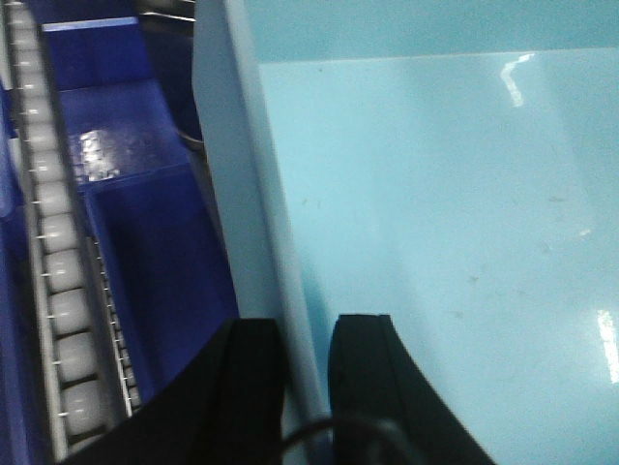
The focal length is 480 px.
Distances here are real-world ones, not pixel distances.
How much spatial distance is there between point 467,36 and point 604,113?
0.304 ft

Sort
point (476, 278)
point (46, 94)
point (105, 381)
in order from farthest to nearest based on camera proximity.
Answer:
point (46, 94), point (105, 381), point (476, 278)

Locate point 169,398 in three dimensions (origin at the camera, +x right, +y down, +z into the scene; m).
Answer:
(-0.022, 0.033, 0.084)

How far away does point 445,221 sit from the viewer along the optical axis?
217mm

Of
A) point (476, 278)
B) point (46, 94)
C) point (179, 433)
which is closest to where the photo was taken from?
point (179, 433)

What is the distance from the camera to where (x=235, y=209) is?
144 millimetres

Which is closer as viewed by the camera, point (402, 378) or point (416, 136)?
point (402, 378)

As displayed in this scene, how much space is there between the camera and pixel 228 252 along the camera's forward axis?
180mm

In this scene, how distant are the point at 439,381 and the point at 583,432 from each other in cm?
6.8

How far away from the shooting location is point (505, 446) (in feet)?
0.62

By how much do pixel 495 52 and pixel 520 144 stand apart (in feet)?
0.17

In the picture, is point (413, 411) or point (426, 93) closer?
point (413, 411)

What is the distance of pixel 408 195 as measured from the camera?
0.21m

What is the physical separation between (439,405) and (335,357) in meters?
0.02

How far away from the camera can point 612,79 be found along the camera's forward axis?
270 millimetres

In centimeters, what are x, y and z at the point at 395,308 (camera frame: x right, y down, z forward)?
(3.9, 4.0, 19.5)

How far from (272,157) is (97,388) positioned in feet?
0.97

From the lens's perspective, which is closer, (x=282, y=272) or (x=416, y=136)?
(x=282, y=272)

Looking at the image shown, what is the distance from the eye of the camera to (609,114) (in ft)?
0.86

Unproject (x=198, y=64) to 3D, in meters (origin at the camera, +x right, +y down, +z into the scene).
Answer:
(-0.037, -0.055, 0.179)

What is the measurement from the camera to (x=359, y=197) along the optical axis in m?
0.21

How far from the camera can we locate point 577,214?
24.1 cm

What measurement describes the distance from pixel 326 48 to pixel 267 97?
0.115 ft
